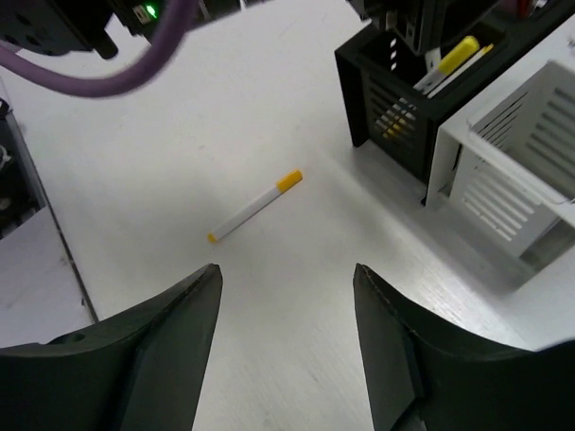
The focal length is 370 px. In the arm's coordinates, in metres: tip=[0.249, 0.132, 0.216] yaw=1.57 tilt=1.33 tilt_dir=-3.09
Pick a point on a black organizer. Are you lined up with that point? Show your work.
Black organizer: at (390, 113)
Where the gripper would land, going straight down: (345, 346)
Error right in the picture ≈ 0.055 m
Error up in the picture ≈ 0.175 m
Picture right, in the arm's axes = (cos(yaw), sin(yaw)) = (cos(1.57), sin(1.57)) = (0.001, 1.000)
Picture up, in the arm's axes = (-sin(yaw), cos(yaw)) = (-1.000, 0.001)
Move = error right * picture right + error up * picture up = 0.055 * (0.001, 1.000) + 0.175 * (-1.000, 0.001) = (-0.175, 0.055) m
Goal = tip + move = (0.249, 0.132) + (-0.175, 0.055) = (0.074, 0.187) m
Length of the move = sqrt((-0.175)^2 + 0.055^2) = 0.183 m
Lined up (within 0.02 m)? 0.183 >= 0.02, so no
